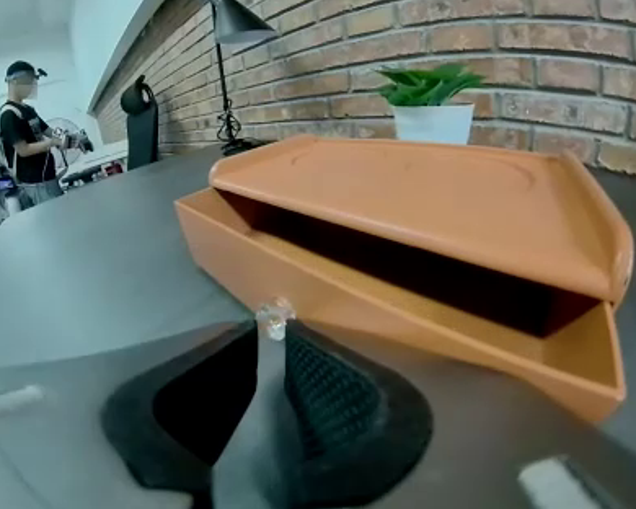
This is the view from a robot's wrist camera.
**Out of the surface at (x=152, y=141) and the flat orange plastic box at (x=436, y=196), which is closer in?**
flat orange plastic box at (x=436, y=196)

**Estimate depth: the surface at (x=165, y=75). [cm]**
89.6

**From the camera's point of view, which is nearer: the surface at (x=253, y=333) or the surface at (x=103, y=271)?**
surface at (x=253, y=333)

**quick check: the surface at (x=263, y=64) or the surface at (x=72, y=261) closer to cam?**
surface at (x=72, y=261)

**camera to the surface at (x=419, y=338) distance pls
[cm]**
9.9

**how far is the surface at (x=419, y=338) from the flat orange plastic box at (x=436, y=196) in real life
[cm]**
6.8

